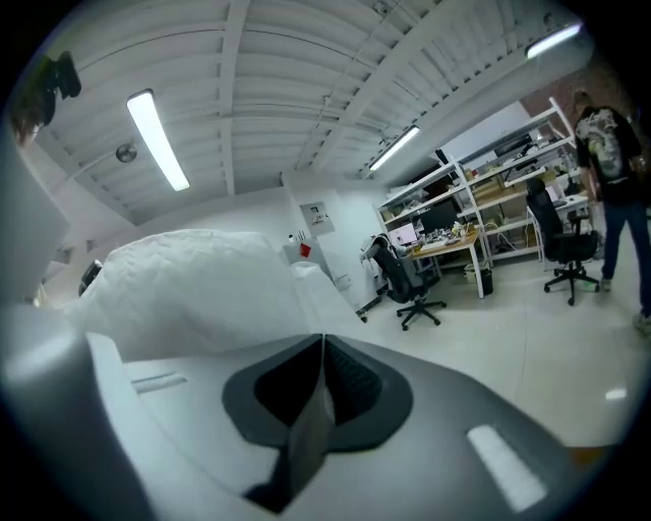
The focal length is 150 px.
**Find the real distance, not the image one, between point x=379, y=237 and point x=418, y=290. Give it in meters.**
The distance is about 0.710m.

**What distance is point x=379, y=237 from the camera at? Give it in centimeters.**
Around 157.1cm.

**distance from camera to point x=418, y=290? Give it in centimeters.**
Somewhere near 147.7cm.

